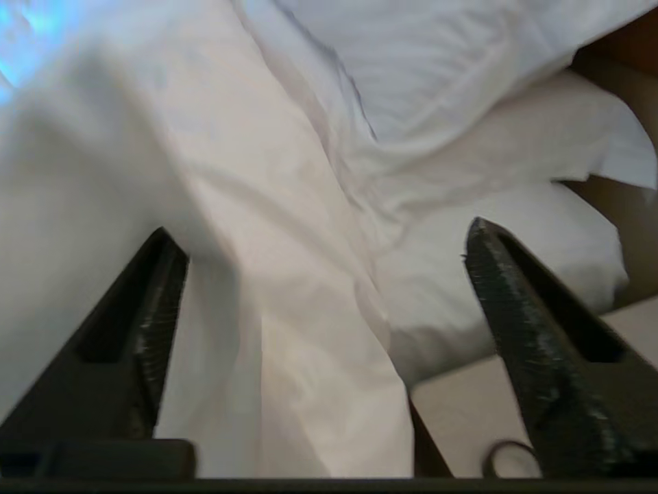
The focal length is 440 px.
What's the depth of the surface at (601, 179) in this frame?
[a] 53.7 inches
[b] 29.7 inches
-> [b] 29.7 inches
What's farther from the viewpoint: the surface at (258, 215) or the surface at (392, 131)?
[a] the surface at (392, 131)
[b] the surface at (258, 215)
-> [a] the surface at (392, 131)
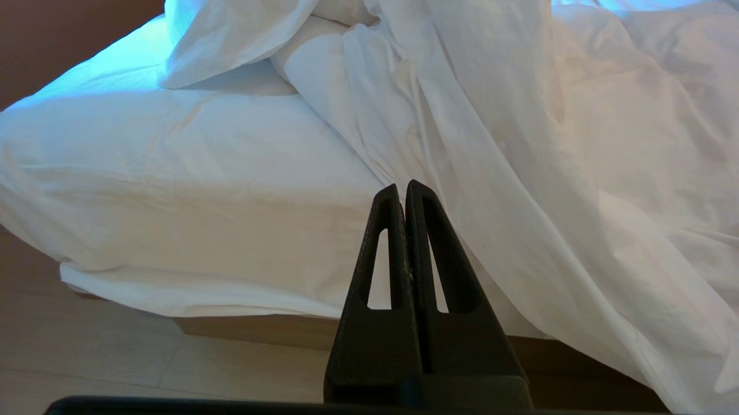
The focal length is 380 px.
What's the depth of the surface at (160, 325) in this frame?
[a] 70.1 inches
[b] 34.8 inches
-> [b] 34.8 inches
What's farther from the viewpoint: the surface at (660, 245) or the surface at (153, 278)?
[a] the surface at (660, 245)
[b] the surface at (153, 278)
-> [b] the surface at (153, 278)
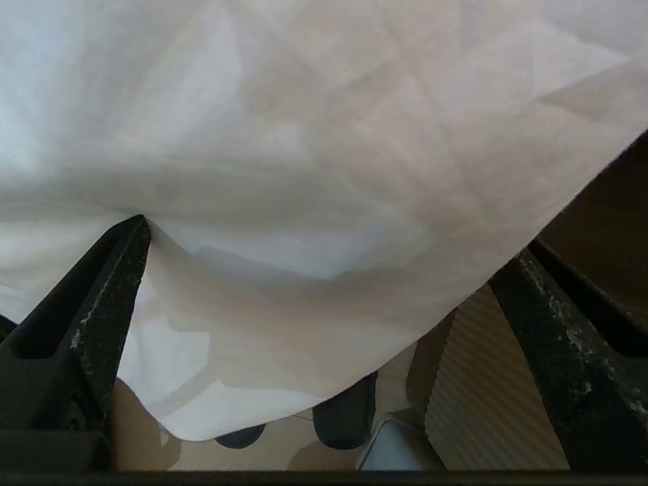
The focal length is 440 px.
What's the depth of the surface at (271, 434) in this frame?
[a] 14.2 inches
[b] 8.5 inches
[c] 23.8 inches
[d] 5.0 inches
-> [c] 23.8 inches
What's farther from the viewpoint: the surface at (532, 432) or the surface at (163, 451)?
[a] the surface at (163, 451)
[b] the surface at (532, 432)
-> [a] the surface at (163, 451)
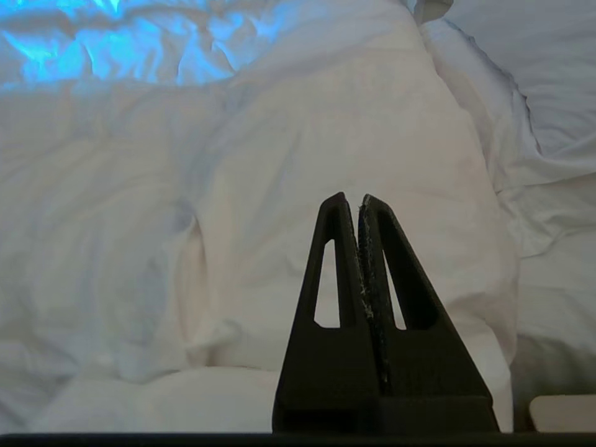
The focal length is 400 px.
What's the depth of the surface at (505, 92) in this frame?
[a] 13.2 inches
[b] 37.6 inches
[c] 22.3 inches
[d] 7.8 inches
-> [c] 22.3 inches
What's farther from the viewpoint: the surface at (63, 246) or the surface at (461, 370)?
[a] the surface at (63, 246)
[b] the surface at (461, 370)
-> [a] the surface at (63, 246)
